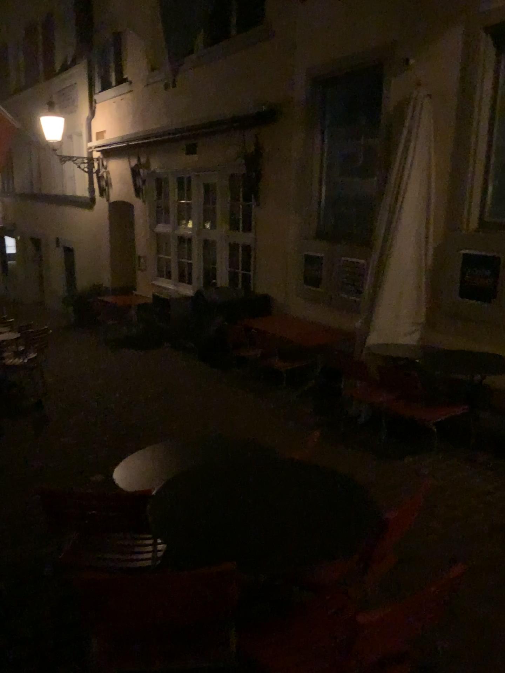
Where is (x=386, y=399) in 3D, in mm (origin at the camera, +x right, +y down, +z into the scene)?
(1012, 528, 4207)

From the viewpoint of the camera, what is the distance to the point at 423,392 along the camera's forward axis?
4.63 meters

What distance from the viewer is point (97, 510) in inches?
82.4

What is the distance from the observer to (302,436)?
184 inches

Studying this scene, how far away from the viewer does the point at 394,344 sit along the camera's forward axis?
500cm

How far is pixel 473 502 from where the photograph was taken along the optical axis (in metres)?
3.47

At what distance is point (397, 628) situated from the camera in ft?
4.75

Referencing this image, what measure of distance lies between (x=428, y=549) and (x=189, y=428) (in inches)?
98.3

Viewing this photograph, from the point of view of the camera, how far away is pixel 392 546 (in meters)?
1.96

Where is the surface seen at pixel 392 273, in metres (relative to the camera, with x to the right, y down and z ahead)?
(1.24, -0.49, 4.94)

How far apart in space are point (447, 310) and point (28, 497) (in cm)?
360

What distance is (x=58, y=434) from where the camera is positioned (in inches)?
193

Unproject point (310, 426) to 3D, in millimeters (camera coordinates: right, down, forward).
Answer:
(515, 846, 4910)

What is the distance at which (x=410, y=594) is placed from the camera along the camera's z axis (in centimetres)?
259
